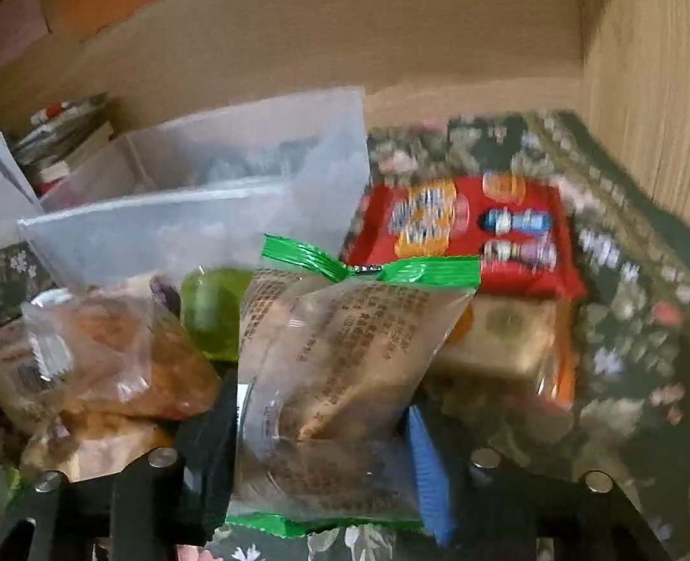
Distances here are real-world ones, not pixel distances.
The direct distance between point (x=353, y=365) and point (x=487, y=291) works out to 0.10 m.
Of point (x=163, y=210) and point (x=342, y=549), the one sitting further away is point (x=163, y=210).
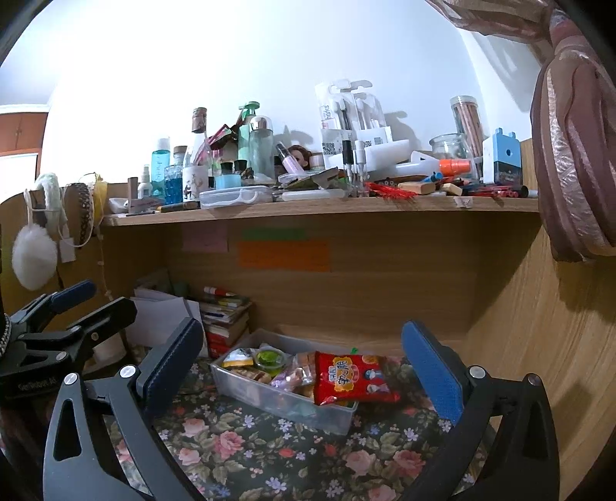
The direct distance between point (x=107, y=288) and point (x=382, y=202) works out to 0.57 m.
Of point (x=208, y=162) and point (x=165, y=269), the one sitting further away is point (x=165, y=269).
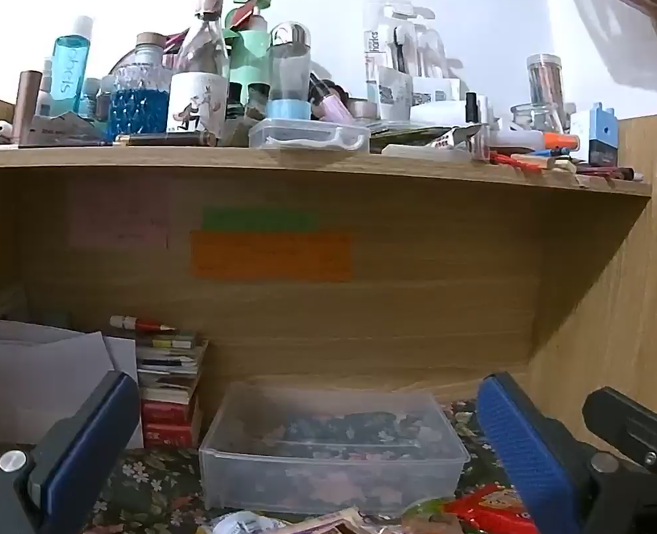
The direct distance between point (x=497, y=523) and point (x=156, y=193) works out to 0.52 m.
Of point (x=497, y=523) and point (x=156, y=193), the one sitting further away is point (x=156, y=193).
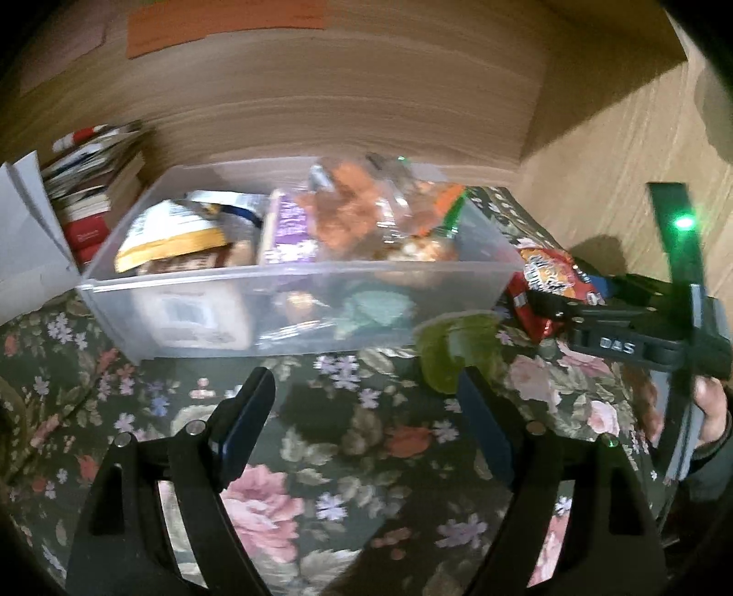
The direct distance between point (x=383, y=532) and point (x=253, y=133) works out to 0.34 m.
Of point (x=189, y=394) and point (x=383, y=532), the one sitting further away is point (x=189, y=394).
